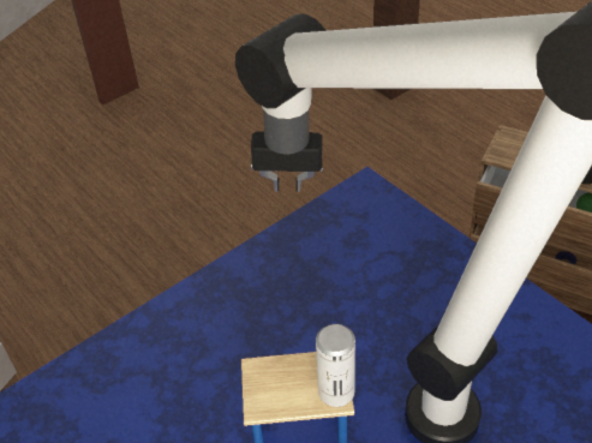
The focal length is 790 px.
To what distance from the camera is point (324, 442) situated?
1.254 m

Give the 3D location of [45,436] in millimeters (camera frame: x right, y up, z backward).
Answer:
(-411, -352, -1285)

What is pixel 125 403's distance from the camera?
1.321 metres

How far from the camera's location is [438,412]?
47.46 inches

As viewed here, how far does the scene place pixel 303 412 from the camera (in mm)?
1131

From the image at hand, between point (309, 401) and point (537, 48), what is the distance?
63.0 centimetres

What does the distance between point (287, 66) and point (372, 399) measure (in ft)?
1.965

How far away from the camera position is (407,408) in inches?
49.32

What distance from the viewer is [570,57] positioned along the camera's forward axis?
26.52 inches

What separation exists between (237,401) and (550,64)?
0.826m

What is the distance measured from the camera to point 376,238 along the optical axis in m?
1.564

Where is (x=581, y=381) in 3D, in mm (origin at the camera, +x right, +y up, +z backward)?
(475, -266, -1312)

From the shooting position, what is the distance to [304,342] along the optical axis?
139.3cm

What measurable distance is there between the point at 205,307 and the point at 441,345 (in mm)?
518

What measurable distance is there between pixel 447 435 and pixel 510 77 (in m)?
0.658

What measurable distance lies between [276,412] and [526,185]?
520 millimetres

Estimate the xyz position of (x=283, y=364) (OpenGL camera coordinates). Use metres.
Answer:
(-0.018, -0.216, -1.191)

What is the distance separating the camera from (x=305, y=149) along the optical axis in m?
1.138
